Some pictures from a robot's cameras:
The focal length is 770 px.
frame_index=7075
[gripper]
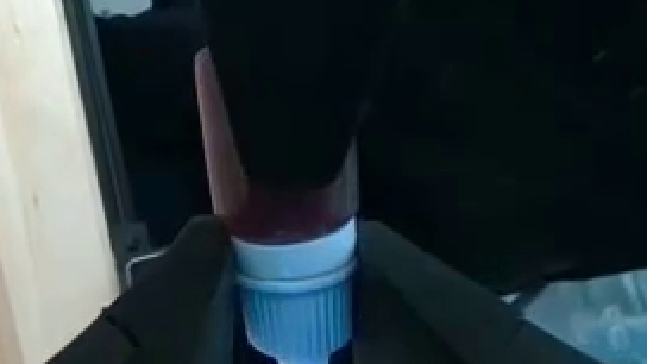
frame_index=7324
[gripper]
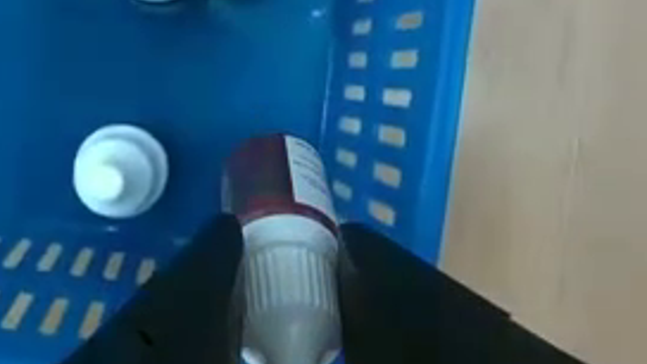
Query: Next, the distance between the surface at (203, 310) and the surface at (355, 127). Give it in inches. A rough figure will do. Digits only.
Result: 3
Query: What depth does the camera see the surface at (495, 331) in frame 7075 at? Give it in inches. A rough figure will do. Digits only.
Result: 3
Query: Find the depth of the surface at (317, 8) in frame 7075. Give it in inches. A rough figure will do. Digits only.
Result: 3
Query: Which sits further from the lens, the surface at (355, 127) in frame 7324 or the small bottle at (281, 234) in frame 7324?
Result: surface at (355, 127) in frame 7324
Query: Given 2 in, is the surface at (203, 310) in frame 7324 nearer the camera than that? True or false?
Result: False.
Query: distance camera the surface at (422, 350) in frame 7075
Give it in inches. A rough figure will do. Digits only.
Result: 3
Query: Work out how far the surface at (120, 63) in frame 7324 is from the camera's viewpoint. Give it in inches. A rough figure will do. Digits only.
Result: 7
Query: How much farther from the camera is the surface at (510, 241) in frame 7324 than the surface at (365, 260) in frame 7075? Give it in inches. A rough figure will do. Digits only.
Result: 4
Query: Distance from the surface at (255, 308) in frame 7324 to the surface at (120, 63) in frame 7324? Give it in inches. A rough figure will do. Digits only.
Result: 4
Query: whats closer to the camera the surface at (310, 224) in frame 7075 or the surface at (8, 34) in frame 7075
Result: surface at (310, 224) in frame 7075
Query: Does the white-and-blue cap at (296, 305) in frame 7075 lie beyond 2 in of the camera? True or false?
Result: True.
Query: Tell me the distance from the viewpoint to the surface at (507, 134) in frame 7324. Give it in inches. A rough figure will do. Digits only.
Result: 7
